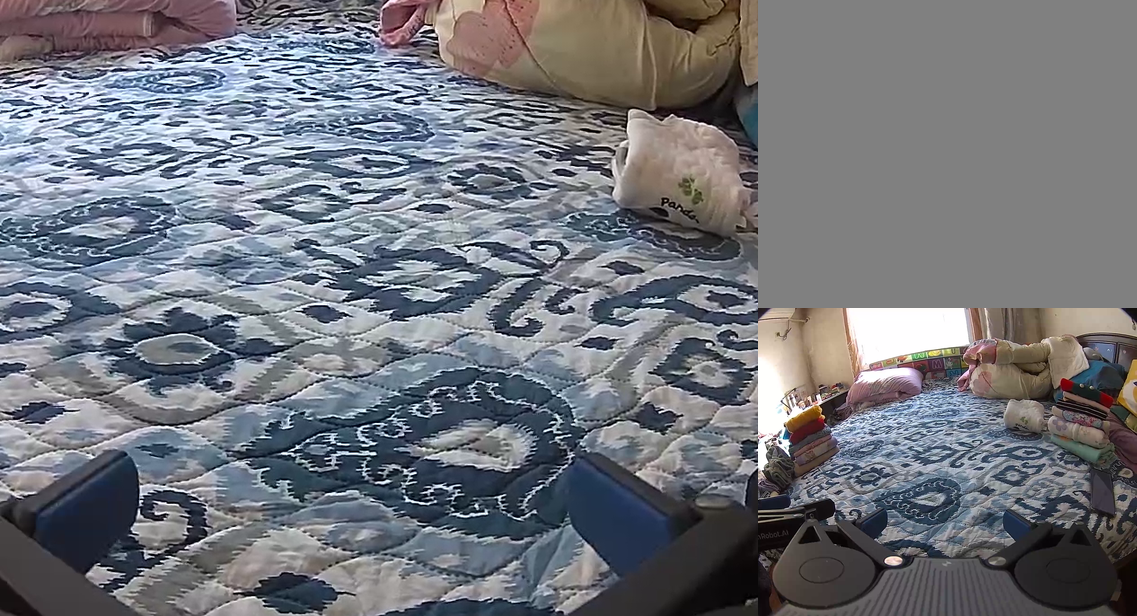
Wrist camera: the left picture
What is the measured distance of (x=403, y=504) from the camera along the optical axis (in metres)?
0.362

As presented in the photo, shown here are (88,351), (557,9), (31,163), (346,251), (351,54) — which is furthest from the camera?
(351,54)

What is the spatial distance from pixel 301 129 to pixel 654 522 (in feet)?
2.729

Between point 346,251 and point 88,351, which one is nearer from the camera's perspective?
point 88,351

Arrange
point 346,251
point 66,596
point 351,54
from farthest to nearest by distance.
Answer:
point 351,54 > point 346,251 > point 66,596

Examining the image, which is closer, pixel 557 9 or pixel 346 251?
pixel 346 251

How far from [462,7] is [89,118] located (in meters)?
0.705

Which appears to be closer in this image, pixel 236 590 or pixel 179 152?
pixel 236 590

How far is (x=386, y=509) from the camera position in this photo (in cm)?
35.9

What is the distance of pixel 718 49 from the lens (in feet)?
3.208

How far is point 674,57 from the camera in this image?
970mm

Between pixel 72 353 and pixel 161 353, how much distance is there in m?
0.065

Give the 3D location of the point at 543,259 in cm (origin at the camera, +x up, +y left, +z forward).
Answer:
(4.5, -15.3, 61.0)

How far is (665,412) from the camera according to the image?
43.2 cm

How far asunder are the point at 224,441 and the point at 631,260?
0.426m

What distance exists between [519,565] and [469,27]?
1.062 m

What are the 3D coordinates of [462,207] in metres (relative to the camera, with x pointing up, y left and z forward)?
(0.104, -0.086, 0.687)

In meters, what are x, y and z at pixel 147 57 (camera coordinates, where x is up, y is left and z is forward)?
(0.504, 0.460, 1.220)

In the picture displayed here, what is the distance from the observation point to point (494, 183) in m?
0.745

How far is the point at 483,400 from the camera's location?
1.440 feet

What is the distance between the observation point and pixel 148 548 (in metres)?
0.318

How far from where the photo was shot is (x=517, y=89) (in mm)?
1169

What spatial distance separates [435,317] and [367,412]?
0.406ft
